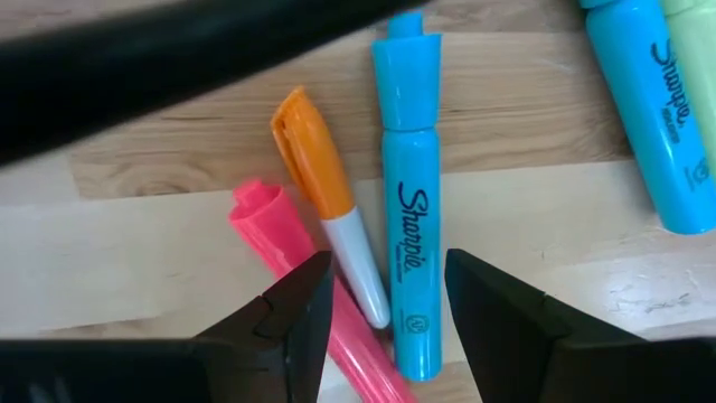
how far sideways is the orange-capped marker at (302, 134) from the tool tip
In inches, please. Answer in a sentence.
The left/right displacement of the orange-capped marker at (302, 134) relative to the tool tip is 1.0 in left.
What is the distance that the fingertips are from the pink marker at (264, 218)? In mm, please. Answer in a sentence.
The distance from the fingertips to the pink marker at (264, 218) is 41 mm.
